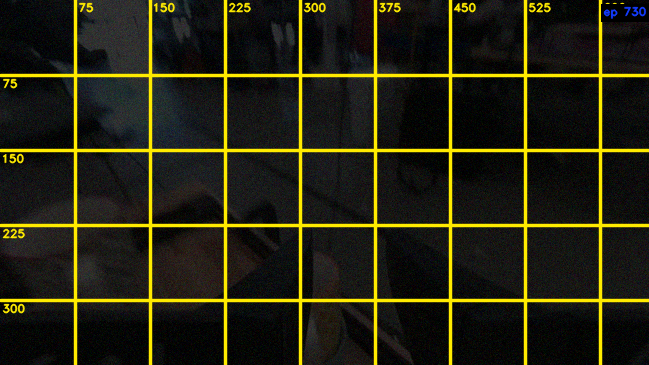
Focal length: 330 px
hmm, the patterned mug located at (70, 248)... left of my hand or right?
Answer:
left
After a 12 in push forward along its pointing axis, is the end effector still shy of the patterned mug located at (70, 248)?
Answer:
no
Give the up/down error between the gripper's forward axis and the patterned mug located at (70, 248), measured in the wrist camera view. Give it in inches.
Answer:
down 3.2 in
